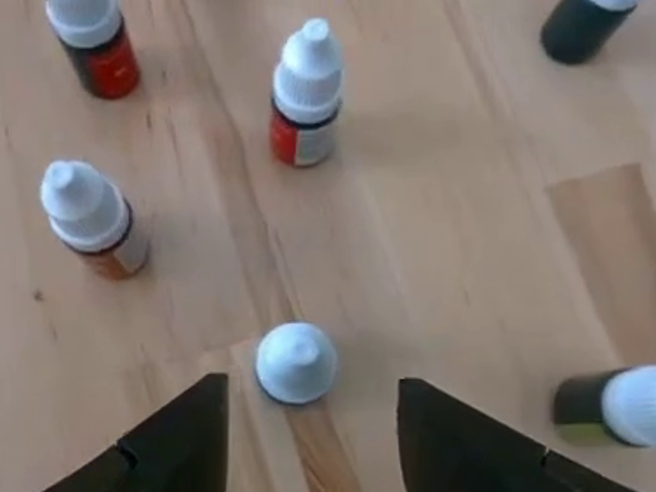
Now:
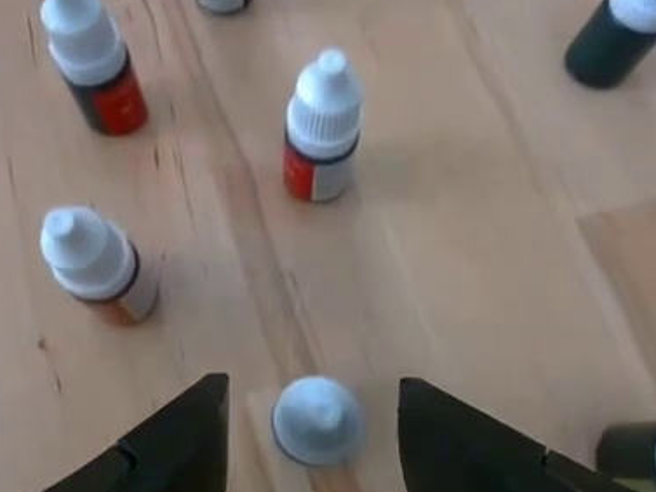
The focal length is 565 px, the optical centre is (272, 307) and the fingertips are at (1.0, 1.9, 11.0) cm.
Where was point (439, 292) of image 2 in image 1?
[414, 254]
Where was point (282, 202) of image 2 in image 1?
[268, 165]
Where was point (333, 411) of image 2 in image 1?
[313, 350]
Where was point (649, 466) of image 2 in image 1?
[596, 411]
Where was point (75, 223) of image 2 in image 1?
[74, 176]
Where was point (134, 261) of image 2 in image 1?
[128, 216]
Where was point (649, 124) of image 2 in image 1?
[616, 98]
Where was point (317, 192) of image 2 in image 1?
[300, 155]
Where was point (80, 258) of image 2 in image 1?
[78, 210]
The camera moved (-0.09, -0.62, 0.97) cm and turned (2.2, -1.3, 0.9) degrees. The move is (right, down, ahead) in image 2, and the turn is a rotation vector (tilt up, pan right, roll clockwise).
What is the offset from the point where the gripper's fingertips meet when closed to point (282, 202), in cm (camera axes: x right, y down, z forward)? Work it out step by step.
Same point in image 1: (268, 165)
Lens distortion: small
With the camera's turn undone = (268, 165) rotated by (-2.2, 1.3, -0.9) degrees = (279, 188)
Shift in y = 188 - 202 = -14 px
Pixels from centre = 188 - 307 = -119 px
Depth = (focal length · move down - pixels from centre · move ahead) / shift = (565 · (-0.62) - (-119) · 0.97) / (-14) = (-350.3 - (-115.43)) / (-14) = -234.87 / (-14) = 16.8 cm
Right of the camera = (x - centre x) · depth / focal length = (282 - 272) · 16.8 / 565 = 0.3 cm
Down from the camera = (y - centre y) · depth / focal length = (202 - 307) · 16.8 / 565 = -3.1 cm
From the fingertips = (right, down, depth) - fingertips = (0.3, -3.1, 16.8) - (1.0, 1.9, 11.0) = (-0.7, -5.0, 5.8) cm
Is that point where the fingertips would close? no
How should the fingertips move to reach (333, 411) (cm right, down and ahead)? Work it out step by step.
Same point in image 1: (313, 350)
Lens distortion: small
With the camera's turn undone = (313, 350) rotated by (-2.2, 1.3, -0.9) degrees = (327, 371)
Shift in y = 371 - 411 = -40 px
Pixels from centre = 371 - 307 = 64 px
Depth = (focal length · move down - pixels from centre · move ahead) / shift = (565 · (-0.62) - 64 · 0.97) / (-40) = (-350.3 - 62.08) / (-40) = -412.38 / (-40) = 10.3 cm
Right of the camera = (x - centre x) · depth / focal length = (333 - 272) · 10.3 / 565 = 1.1 cm
Down from the camera = (y - centre y) · depth / focal length = (411 - 307) · 10.3 / 565 = 1.9 cm
From the fingertips = (right, down, depth) - fingertips = (1.1, 1.9, 10.3) - (1.0, 1.9, 11.0) = (0.1, 0.0, -0.7) cm
Is that point where the fingertips would close? yes
